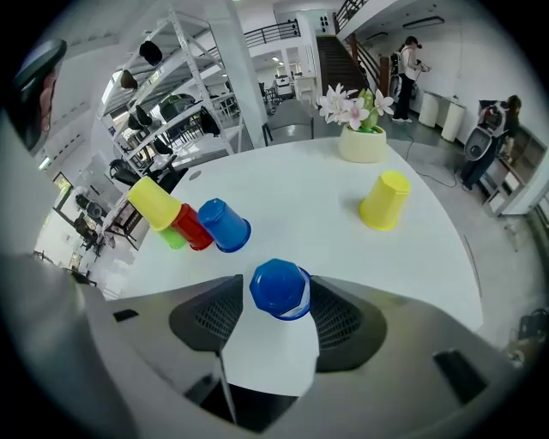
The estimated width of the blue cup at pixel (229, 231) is 5cm.
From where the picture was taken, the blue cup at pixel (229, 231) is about 19cm away.
